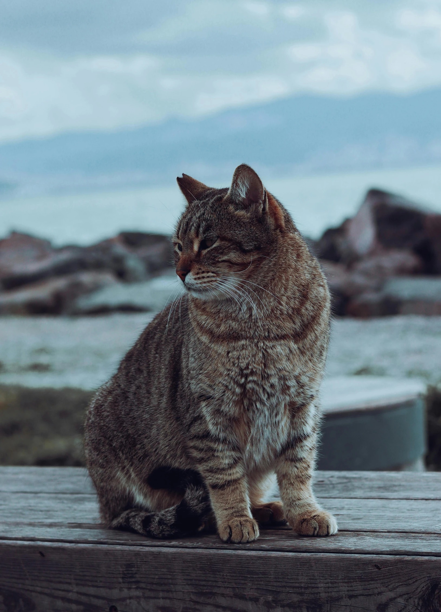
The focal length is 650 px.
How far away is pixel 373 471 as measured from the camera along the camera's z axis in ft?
8.77

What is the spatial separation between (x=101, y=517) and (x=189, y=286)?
0.89 metres

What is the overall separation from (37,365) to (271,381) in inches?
329

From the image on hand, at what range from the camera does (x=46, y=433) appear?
20.1ft

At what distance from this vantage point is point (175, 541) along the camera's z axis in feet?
6.40

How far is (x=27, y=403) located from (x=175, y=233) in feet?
17.3

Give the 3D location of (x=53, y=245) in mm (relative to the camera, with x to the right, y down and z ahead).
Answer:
(-4408, -1604, 17172)

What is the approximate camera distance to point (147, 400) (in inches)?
87.3

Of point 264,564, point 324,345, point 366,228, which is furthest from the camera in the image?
point 366,228

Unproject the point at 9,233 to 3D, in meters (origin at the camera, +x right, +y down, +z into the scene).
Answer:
(-5.61, -1.93, 17.28)

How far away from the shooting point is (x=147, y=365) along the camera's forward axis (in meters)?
2.30

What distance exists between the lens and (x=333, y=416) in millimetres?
3211

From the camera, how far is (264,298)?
200 cm

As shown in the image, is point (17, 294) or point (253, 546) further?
point (17, 294)

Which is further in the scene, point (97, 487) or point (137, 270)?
point (137, 270)

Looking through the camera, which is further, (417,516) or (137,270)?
(137,270)

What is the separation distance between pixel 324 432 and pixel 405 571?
1.54 metres

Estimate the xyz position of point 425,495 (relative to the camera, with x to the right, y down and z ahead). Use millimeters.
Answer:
(720, 667, 2287)

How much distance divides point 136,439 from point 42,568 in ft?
1.59

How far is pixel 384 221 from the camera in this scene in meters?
12.7

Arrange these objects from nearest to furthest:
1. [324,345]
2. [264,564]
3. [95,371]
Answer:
[264,564] → [324,345] → [95,371]

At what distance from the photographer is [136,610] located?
1.89 m

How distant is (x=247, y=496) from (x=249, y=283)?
0.66m
